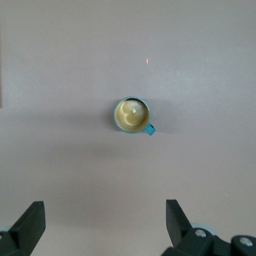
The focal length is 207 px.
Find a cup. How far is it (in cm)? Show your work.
Position in the image: (133, 115)
Edges: (133, 133), (136, 98)
Size in the image = √((136 − 133)² + (133 − 98)²) = 35 px
Actual size ≈ 9.1 cm
Depth = focal length × actual size ÷ size in the image = 207 × 9.1 ÷ 35 = 53.8 cm
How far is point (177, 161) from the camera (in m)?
0.553
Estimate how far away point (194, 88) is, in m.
0.521
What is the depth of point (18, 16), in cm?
54.3
